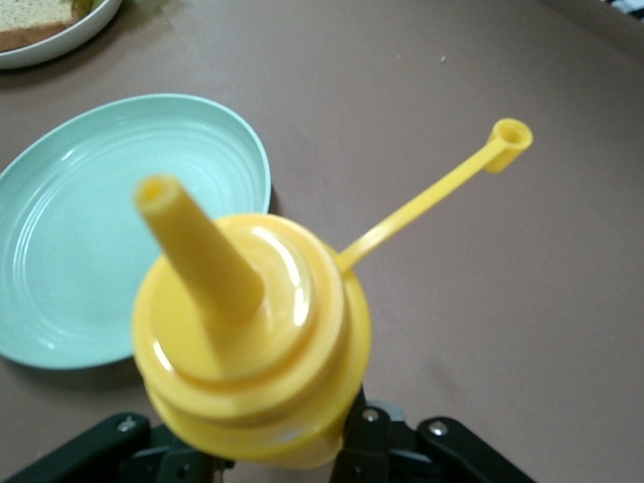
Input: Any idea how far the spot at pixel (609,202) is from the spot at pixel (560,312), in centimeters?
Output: I'd say 8.3cm.
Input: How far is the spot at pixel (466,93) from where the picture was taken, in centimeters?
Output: 29.4cm.
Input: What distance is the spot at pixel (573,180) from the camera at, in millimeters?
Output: Roughly 246mm from the viewpoint.
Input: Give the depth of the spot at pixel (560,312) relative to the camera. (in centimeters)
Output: Around 20.7cm.
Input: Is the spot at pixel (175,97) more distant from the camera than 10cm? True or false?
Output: true
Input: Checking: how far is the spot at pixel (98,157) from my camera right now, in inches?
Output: Depth: 11.4in.
